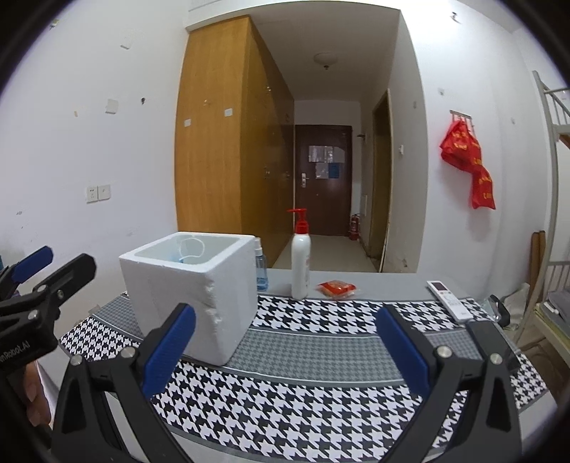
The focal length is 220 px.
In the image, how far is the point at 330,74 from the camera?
231.2 centimetres

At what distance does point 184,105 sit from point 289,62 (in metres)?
1.59

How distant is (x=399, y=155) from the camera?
1.64m

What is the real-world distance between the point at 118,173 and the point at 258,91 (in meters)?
1.36

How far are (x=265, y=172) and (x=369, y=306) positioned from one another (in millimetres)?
1862

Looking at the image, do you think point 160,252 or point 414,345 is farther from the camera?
point 160,252

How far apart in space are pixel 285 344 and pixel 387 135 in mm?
2831

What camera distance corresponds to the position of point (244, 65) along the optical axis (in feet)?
4.02

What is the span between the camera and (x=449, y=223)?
1.17 m

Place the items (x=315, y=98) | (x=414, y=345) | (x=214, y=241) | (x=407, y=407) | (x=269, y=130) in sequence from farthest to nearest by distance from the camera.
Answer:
(x=315, y=98), (x=269, y=130), (x=214, y=241), (x=407, y=407), (x=414, y=345)

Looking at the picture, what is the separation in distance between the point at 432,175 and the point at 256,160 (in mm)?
1391

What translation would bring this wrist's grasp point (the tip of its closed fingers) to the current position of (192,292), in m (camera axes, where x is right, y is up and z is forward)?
(-0.116, -0.025, 0.118)

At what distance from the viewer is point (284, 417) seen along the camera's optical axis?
0.659 ft

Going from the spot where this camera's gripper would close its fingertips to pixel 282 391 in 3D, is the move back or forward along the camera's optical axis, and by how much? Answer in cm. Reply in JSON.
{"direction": "forward", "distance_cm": 11.4}

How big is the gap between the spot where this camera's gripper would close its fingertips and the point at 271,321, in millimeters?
301

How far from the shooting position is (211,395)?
0.743 ft

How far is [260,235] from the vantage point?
2059mm

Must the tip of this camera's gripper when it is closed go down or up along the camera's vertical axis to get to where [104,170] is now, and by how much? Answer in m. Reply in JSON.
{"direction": "up", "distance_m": 0.450}

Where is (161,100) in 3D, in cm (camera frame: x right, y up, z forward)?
(-93.4, 107.1, 119.6)

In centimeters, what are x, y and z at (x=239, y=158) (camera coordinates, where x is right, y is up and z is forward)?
(-32.4, 59.0, 143.1)

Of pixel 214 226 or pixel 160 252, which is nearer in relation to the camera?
pixel 160 252

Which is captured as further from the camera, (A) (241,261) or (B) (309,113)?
(B) (309,113)

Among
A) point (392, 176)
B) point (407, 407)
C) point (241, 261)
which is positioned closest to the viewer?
point (407, 407)

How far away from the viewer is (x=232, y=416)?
0.20 m

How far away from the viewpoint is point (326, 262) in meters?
2.74

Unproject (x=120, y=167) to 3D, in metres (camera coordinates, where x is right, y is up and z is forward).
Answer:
(-1.008, 0.457, 1.000)

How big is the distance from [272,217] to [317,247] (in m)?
1.15
